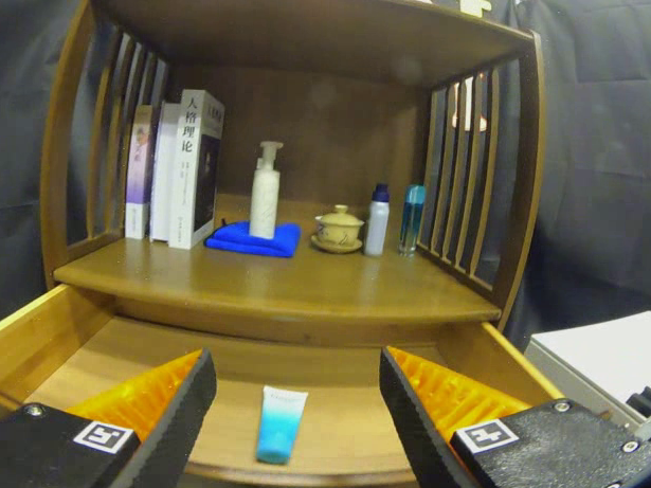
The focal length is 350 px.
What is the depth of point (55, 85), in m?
0.29
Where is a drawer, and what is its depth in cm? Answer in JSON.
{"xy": [58, 351], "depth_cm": 29.4}
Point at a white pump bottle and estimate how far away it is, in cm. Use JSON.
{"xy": [266, 177], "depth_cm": 55.2}
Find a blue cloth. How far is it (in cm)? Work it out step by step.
Position in the image: (232, 238)
Endpoints: (210, 236), (299, 240)
Apparent span = √((299 − 210)² + (240 − 236)²) = 89 px
True span ≈ 14.1 cm
Distance = focal length × true span ÷ apparent span = 350 × 14.1 ÷ 89 = 55.4 cm
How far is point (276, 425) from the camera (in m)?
0.26
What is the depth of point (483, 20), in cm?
28.9
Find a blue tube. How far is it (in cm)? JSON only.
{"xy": [284, 402], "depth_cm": 30.5}
